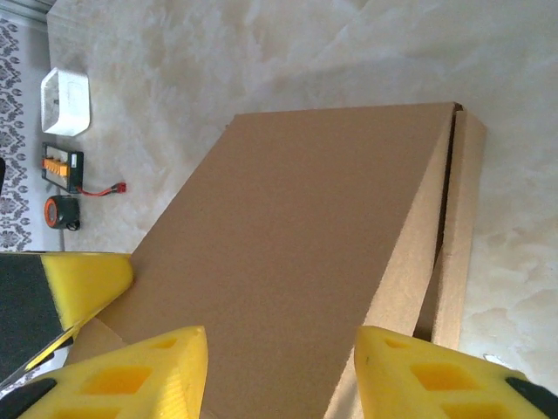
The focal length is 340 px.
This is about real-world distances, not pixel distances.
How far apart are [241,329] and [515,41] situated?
0.638 feet

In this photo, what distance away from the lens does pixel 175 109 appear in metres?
0.371

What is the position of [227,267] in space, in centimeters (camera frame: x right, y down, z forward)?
(-2.3, 2.4, 15.5)

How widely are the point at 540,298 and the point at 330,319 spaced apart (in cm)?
12.9

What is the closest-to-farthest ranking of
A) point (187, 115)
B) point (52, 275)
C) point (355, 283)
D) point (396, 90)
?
point (355, 283) < point (52, 275) < point (396, 90) < point (187, 115)

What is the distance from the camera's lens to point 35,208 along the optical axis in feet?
2.106

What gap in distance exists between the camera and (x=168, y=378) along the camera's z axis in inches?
2.52

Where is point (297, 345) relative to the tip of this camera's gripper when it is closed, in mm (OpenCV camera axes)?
(6, 9, 22)

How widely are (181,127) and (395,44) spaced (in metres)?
0.232

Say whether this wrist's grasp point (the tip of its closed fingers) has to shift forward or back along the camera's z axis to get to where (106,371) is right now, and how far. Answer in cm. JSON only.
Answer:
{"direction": "back", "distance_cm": 2.5}

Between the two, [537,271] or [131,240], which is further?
[131,240]

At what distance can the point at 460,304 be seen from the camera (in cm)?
18.9

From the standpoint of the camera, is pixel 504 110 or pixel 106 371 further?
pixel 504 110

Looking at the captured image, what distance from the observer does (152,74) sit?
1.309 ft

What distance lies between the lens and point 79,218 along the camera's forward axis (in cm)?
56.0

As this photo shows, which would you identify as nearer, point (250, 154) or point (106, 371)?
point (106, 371)

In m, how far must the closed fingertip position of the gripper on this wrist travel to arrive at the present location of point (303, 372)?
0.023

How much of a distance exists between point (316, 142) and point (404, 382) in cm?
13.4

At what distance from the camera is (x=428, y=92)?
20.3 centimetres

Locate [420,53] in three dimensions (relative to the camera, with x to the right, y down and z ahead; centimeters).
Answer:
(8.5, -9.6, 20.5)

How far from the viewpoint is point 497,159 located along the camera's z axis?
0.182 metres

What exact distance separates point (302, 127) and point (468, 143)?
0.084 metres

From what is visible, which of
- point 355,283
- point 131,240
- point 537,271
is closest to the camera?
point 355,283

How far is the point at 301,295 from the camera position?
127 millimetres

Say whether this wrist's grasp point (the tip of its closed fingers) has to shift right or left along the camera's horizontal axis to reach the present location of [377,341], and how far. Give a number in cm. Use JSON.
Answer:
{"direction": "right", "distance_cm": 2.2}

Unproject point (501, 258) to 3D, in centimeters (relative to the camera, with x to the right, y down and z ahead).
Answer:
(12.0, 2.5, 18.3)

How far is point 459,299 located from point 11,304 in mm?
215
